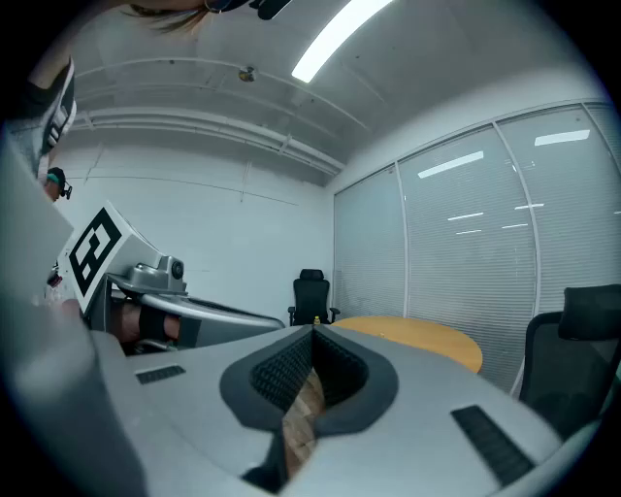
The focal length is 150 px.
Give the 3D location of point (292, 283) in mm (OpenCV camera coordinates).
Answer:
(-296, 486, 2115)

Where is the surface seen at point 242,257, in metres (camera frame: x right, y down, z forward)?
(-0.922, 0.089, 1.807)

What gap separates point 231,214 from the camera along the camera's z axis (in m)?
1.774

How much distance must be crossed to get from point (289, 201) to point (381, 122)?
1.792 meters

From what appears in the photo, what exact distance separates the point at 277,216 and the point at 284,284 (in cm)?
99.7

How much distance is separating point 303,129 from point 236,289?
2790mm

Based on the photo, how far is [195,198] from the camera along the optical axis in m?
1.542

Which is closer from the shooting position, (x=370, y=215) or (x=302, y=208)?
(x=370, y=215)

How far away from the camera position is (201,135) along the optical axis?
1552mm

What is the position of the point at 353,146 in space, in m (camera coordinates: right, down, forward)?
(0.647, -1.657, 1.989)

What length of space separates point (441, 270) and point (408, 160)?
1182mm

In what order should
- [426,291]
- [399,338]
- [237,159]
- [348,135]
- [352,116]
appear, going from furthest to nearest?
[348,135], [237,159], [352,116], [426,291], [399,338]

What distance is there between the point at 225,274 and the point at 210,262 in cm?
24.2

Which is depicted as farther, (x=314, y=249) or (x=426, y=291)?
(x=314, y=249)

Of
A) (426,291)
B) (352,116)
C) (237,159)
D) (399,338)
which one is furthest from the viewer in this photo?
(237,159)

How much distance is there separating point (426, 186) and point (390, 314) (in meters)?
1.333

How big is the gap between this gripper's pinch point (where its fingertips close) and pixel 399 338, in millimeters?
981

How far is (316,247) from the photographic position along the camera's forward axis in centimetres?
236.8

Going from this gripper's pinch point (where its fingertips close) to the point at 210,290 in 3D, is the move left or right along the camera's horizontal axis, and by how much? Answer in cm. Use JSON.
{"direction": "left", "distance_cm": 126.0}

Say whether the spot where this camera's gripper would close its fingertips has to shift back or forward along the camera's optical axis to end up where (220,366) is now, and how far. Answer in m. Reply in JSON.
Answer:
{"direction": "back", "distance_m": 0.058}

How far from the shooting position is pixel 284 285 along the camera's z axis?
2056mm

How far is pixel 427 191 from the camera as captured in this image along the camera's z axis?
44.52 inches

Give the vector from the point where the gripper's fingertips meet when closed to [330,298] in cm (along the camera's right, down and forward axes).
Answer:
(27.7, 67.5, 206.7)

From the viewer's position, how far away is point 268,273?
6.425 feet

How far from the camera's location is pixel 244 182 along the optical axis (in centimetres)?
187.7

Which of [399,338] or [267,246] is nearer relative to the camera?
[399,338]

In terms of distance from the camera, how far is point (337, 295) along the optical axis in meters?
2.071
